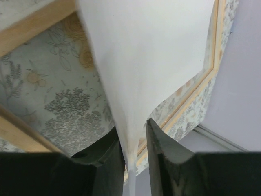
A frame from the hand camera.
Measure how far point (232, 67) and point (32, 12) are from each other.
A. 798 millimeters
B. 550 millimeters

B.

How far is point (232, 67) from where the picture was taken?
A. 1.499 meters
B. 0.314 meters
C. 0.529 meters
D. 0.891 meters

C.

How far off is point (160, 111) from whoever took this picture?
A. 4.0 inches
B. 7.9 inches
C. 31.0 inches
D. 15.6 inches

D.

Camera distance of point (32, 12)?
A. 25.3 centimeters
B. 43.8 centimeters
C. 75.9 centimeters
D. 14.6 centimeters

D.

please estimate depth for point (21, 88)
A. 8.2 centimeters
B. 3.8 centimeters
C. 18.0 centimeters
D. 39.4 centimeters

C.

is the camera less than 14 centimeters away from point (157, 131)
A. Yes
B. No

A.

